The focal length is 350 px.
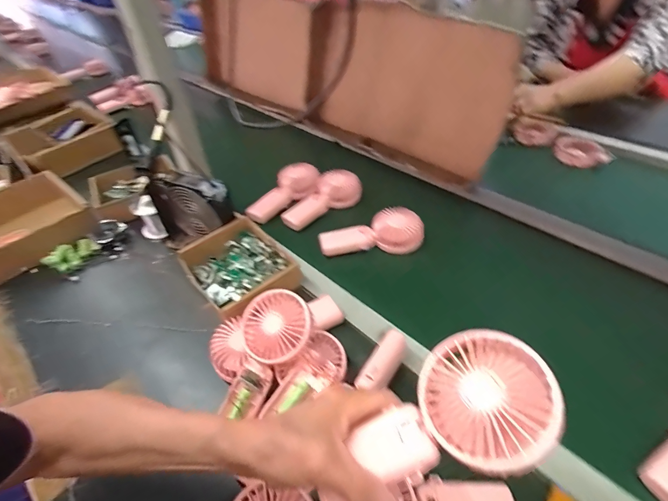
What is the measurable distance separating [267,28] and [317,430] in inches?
49.59

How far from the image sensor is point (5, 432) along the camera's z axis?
29.0 cm

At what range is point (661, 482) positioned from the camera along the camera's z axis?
0.354m

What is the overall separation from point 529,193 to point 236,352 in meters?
0.900

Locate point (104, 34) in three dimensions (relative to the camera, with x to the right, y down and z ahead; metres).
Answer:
(-1.392, -1.311, 2.133)

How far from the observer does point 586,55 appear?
3.298 ft

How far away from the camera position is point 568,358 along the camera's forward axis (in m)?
0.708

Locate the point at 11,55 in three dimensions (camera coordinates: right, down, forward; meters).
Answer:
(-1.409, -0.851, 1.538)

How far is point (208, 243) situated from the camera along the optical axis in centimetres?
59.1

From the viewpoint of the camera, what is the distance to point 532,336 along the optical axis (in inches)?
29.17

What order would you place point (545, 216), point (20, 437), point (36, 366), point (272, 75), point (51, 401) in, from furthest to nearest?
point (272, 75)
point (545, 216)
point (36, 366)
point (51, 401)
point (20, 437)

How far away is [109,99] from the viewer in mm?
1159

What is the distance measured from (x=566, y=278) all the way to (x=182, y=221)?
0.749 m

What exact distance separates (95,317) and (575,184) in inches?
43.96

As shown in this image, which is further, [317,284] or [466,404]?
[317,284]

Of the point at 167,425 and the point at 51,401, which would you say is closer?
the point at 167,425

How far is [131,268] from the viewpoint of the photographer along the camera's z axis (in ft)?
2.046

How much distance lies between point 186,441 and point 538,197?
102.4 centimetres

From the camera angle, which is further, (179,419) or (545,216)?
(545,216)

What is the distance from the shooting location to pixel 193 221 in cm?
63.8

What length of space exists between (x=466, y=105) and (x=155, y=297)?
70.0 centimetres

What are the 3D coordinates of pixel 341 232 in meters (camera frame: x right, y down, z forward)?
(0.014, -0.032, 0.639)

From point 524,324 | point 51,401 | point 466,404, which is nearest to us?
point 466,404
